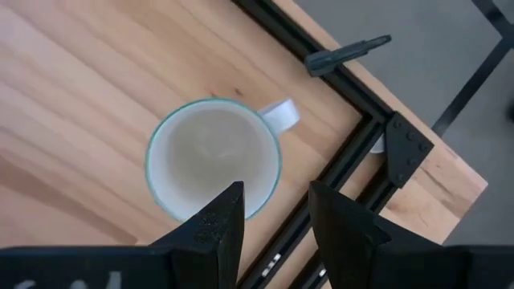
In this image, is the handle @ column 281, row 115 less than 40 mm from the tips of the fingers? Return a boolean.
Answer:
False
